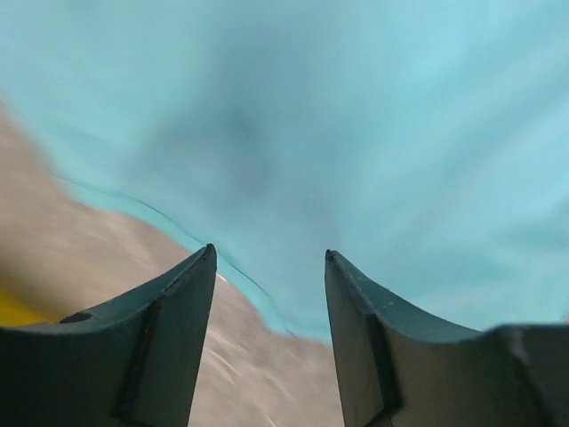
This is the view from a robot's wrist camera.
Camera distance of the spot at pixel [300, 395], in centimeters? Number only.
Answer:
30.0
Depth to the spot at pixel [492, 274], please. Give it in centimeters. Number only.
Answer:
29.2
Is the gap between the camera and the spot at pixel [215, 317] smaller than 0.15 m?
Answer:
No.
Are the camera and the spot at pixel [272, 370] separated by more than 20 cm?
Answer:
Yes.
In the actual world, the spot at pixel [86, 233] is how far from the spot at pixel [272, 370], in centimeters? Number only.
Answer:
17.7
